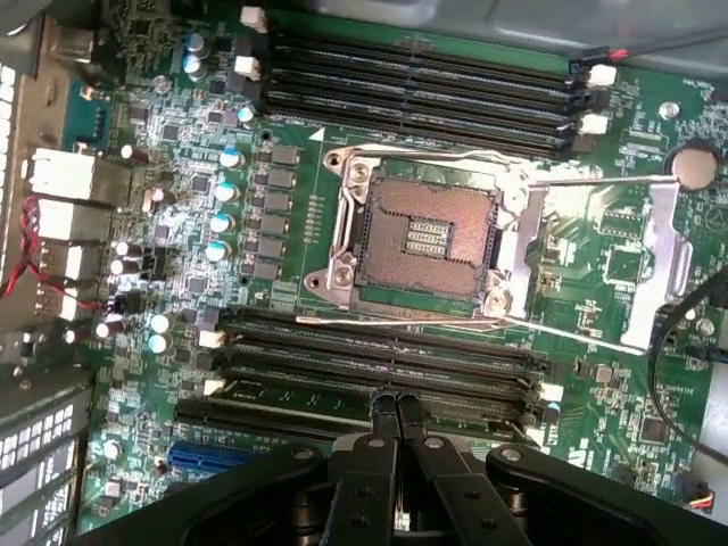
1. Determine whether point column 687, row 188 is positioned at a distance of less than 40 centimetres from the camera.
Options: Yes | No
Yes
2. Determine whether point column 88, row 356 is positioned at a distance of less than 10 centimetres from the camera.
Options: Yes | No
No
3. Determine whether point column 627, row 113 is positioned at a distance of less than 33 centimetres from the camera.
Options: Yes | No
Yes
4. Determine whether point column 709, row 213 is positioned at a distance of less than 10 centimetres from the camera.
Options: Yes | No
No
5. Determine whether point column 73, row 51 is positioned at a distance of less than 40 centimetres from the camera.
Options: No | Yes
Yes
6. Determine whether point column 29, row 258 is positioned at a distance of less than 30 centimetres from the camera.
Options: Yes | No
Yes
